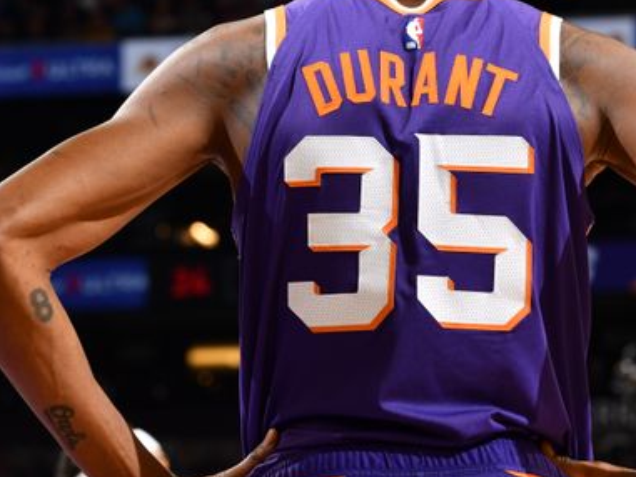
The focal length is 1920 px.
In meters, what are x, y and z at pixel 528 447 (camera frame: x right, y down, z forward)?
(0.27, 0.27, 2.50)

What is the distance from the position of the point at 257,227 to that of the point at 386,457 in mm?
354

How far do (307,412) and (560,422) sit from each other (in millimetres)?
338

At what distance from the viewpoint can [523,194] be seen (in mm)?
2479

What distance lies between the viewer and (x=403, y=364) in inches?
95.8

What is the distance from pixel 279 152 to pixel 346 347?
273mm

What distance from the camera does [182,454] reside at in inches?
1011

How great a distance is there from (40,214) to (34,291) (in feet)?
0.32

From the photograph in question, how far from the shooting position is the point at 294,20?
264cm

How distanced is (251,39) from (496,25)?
0.34 metres

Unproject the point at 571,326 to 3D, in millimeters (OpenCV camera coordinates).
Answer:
(339, 117, 2556)

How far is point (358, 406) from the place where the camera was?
244 cm

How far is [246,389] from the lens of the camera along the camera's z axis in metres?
2.59

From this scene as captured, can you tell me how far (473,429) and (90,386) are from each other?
1.62 ft

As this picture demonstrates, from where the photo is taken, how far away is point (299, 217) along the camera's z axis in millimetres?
2490

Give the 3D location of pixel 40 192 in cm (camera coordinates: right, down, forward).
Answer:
(-35, -6, 244)

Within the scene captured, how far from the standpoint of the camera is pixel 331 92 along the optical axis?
2535 mm

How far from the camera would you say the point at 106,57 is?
82.1ft
